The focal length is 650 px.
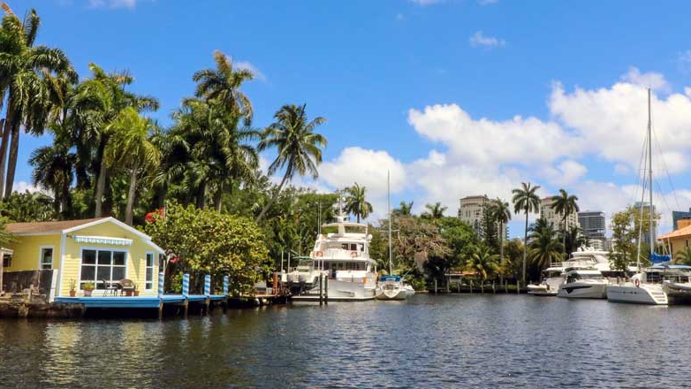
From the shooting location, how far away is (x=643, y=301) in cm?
5929

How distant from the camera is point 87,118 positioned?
45.7 metres

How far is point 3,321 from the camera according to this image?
101ft

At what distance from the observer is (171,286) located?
43.0 metres

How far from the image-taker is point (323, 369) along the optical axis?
67.3 ft

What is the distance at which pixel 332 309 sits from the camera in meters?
48.1

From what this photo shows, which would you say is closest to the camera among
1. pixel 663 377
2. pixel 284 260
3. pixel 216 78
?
pixel 663 377

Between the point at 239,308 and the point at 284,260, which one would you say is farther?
the point at 284,260

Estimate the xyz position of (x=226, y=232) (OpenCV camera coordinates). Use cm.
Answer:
(-776, 248, 4248)

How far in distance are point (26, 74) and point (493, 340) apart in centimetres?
3421

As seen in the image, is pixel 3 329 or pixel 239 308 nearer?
pixel 3 329

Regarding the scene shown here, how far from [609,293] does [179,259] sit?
44.5 m

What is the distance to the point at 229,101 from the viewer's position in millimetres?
57203

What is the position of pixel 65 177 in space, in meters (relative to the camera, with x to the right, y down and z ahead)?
(-22.26, -1.39, 51.52)

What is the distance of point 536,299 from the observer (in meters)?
76.4

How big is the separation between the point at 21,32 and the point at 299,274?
96.7ft

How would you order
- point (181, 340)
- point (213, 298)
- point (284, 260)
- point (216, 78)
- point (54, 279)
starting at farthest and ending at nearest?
point (284, 260), point (216, 78), point (213, 298), point (54, 279), point (181, 340)

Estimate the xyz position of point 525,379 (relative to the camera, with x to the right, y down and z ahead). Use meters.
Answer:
(5.27, 5.43, 19.47)

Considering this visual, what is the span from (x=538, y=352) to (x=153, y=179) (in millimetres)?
35889

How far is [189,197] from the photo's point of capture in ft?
177

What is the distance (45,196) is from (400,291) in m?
35.1

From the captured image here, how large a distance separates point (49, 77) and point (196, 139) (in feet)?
39.8
